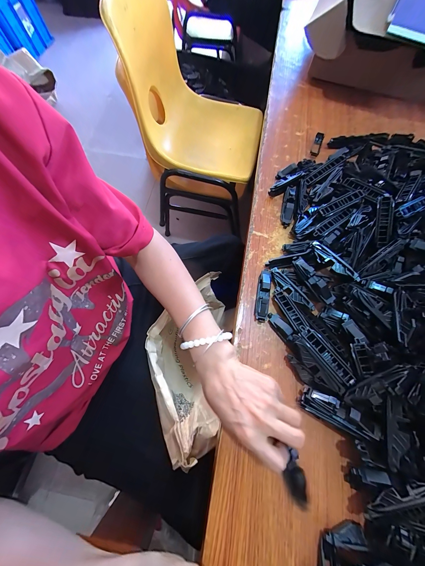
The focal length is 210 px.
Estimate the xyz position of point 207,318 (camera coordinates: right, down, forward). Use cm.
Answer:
(-0.7, 4.5, 26.9)

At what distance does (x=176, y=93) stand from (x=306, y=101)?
43.3cm

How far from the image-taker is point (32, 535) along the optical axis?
214 millimetres

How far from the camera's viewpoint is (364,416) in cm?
24.0

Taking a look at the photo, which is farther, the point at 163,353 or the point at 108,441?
the point at 163,353

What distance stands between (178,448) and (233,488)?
0.414 ft

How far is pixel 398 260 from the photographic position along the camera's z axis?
29.6cm

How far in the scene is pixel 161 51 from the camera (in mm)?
588

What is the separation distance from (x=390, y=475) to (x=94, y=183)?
42.1cm

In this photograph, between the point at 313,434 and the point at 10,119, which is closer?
the point at 10,119

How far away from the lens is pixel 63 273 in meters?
0.24

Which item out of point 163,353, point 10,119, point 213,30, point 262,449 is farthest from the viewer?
point 213,30

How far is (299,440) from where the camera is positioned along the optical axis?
0.21m

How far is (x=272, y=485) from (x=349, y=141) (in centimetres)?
55.8

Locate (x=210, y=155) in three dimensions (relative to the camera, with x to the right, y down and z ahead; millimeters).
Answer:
(-9, -457, 753)

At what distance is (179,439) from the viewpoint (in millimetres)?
339

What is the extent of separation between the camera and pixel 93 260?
262 millimetres

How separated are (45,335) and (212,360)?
0.588ft

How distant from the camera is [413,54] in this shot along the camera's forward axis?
37.7cm

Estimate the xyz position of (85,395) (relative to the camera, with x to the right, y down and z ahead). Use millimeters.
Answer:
(-191, 169, 314)

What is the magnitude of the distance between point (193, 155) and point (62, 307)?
0.73m

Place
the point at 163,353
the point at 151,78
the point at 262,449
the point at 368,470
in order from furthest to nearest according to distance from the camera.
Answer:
the point at 151,78, the point at 163,353, the point at 368,470, the point at 262,449

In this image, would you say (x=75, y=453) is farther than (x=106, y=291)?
Yes
